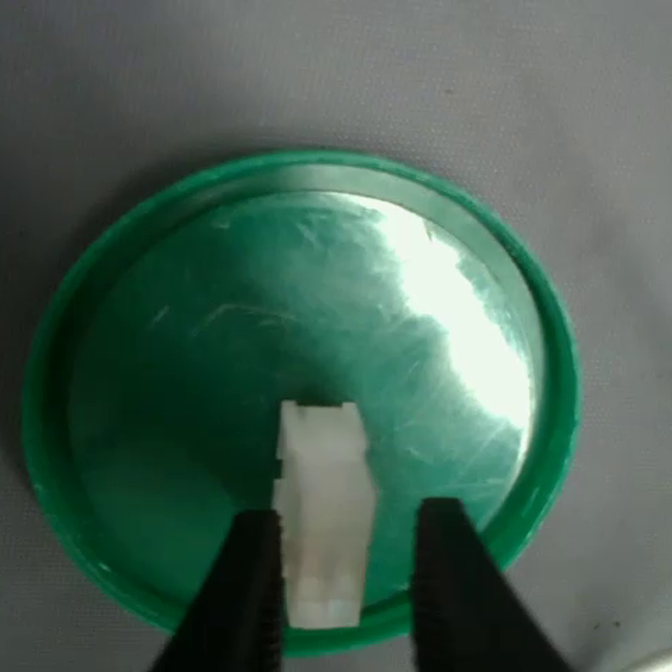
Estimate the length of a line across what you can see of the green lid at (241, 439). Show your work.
True size ≈ 8.8 cm
Endpoints: (68, 555), (525, 250)
Apparent size = sqrt((525 - 68)^2 + (555 - 250)^2) = 549 px
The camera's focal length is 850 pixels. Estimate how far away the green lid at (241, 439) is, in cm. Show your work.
Depth = focal length * true size / apparent size = 850 * 8.8 / 549 = 13.6 cm
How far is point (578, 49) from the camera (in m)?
0.123
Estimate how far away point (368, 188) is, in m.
0.125
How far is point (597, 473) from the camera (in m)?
0.148
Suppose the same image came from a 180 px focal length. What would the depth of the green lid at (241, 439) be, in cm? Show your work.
Depth = focal length * true size / apparent size = 180 * 8.8 / 549 = 2.9 cm
